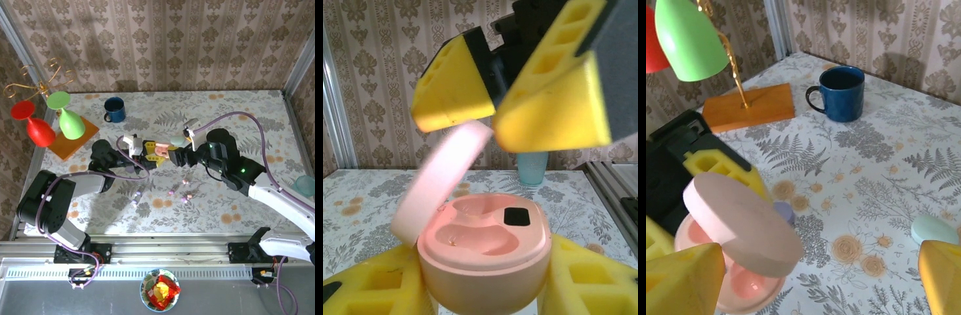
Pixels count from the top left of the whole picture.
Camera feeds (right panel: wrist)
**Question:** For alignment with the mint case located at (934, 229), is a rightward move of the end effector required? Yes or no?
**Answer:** yes

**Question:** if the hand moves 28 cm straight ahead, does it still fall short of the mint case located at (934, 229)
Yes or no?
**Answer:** no

